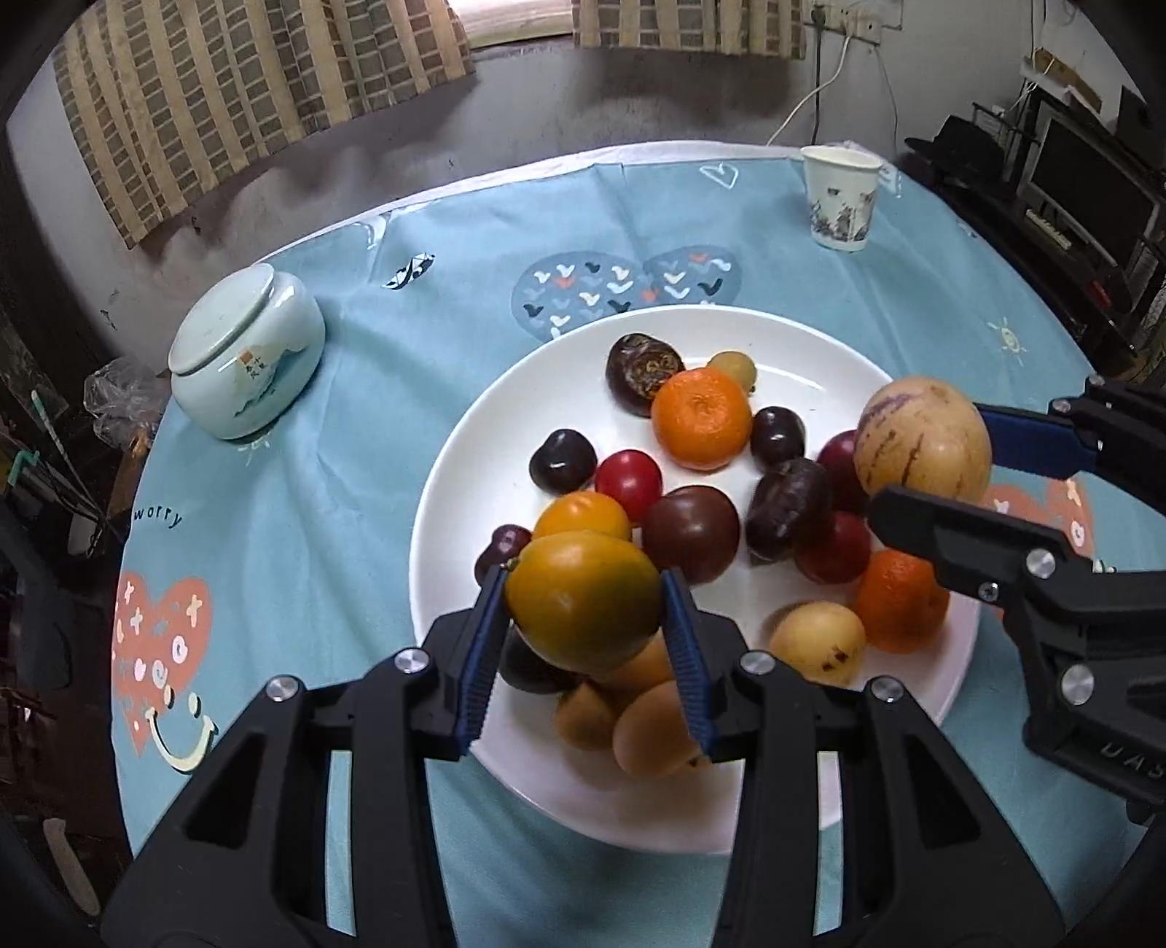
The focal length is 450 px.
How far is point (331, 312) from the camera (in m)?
0.314
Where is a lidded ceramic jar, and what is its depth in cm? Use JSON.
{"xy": [245, 351], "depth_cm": 22.2}
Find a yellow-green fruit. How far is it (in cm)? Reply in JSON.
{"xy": [584, 598], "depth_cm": 10.1}
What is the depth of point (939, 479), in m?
0.080
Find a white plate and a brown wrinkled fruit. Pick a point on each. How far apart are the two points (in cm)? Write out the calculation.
White plate: at (466, 467), depth ≈ 20.4 cm
Brown wrinkled fruit: at (644, 373), depth ≈ 21.7 cm
Difference across the image ≈ 9.7 cm
Depth difference = 21.7 - 20.4 = 1.3 cm
Distance = √(difference across the image² + depth difference²) = √(9.7² + 1.3²) = 9.8 cm
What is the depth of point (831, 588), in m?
0.171
